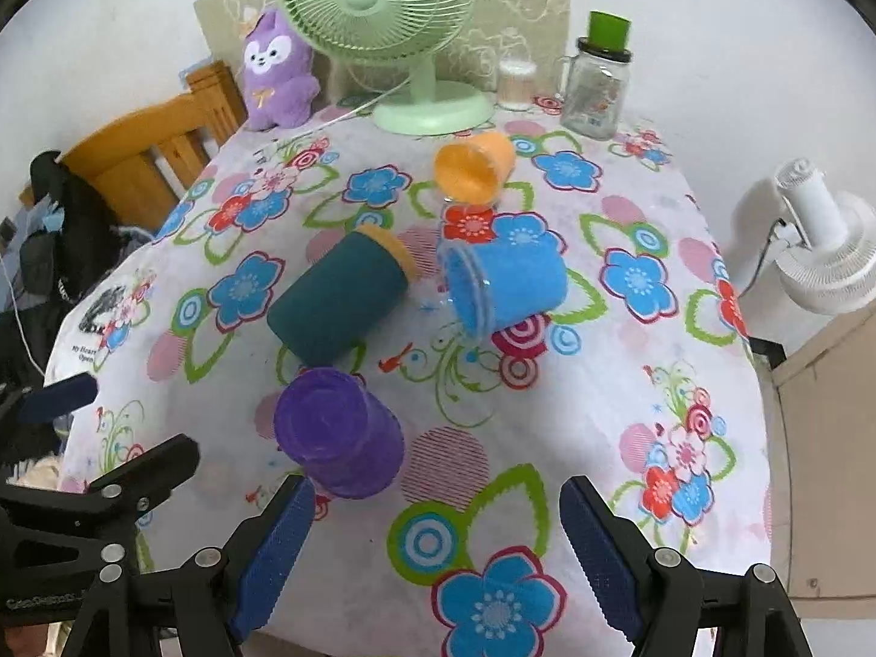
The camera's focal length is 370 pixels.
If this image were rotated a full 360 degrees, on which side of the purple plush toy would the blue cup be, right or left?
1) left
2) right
2
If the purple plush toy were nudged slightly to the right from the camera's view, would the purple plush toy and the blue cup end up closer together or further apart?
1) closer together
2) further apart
1
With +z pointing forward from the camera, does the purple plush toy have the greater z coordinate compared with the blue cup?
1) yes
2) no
1
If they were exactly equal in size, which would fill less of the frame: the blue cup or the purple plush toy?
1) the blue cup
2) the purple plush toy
2
